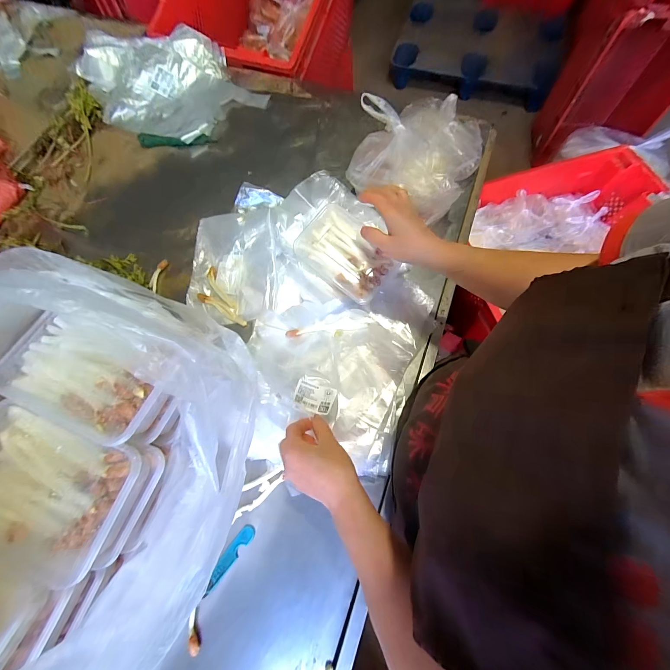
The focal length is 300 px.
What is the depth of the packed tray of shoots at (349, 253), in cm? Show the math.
Edges: (308, 223), (380, 282)
Physical size ≈ 16.1 cm
Size in the image = √((380 − 308)² + (282 − 223)²) = 93 px
Depth = focal length × physical size / size in the image = 300 × 16.1 / 93 = 51.9 cm
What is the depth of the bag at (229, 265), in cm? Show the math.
Edges: (261, 206), (242, 326)
Physical size ≈ 22.6 cm
Size in the image = √((261 − 242)² + (326 − 206)²) = 121 px
Depth = focal length × physical size / size in the image = 300 × 22.6 / 121 = 56.0 cm
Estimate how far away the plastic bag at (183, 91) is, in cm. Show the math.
Edges: (100, 104), (268, 96)
Physical size ≈ 39.4 cm
Size in the image = √((268 − 100)² + (104 − 96)²) = 168 px
Depth = focal length × physical size / size in the image = 300 × 39.4 / 168 = 70.4 cm
